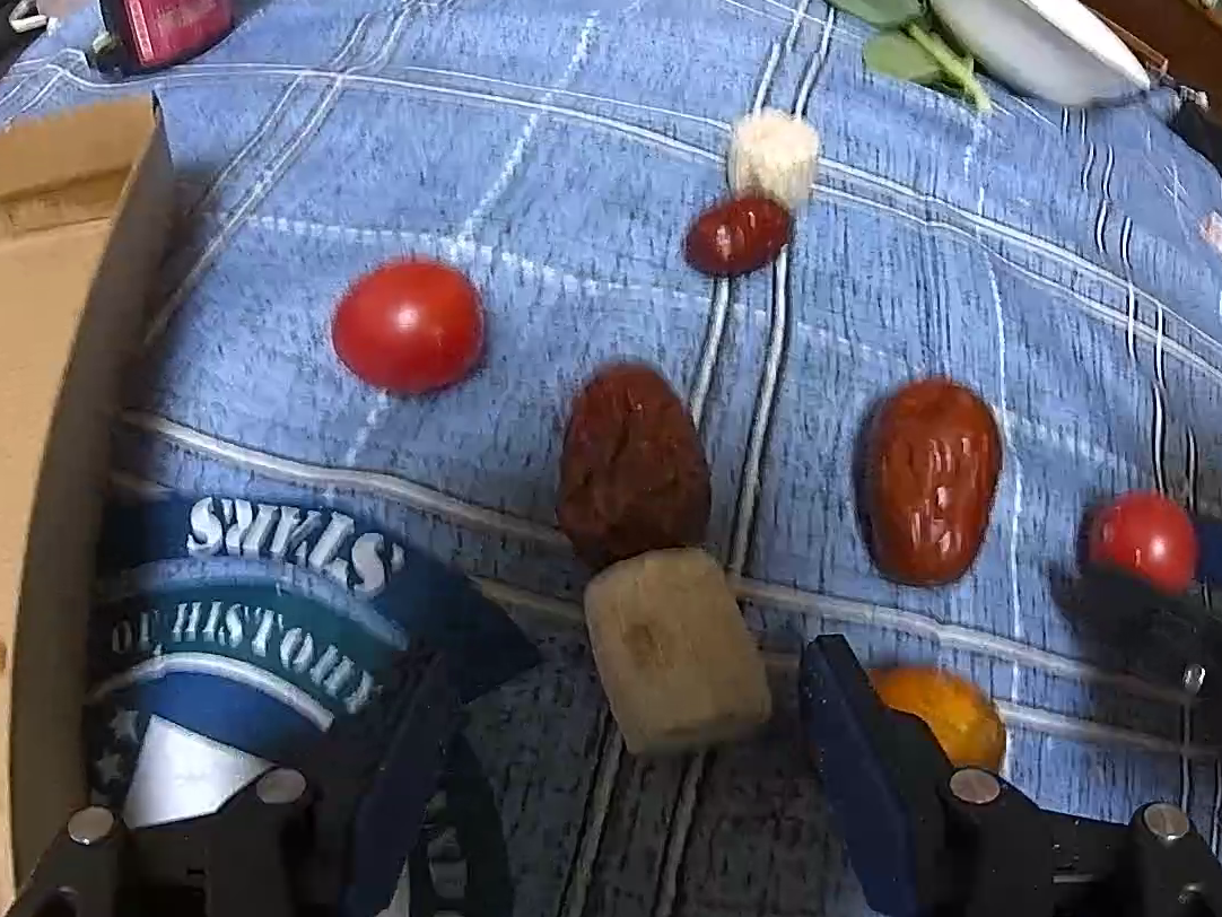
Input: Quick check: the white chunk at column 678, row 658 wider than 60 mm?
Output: nope
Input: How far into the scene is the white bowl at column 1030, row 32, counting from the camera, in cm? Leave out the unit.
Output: 25
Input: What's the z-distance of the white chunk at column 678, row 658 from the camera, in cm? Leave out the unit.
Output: 10
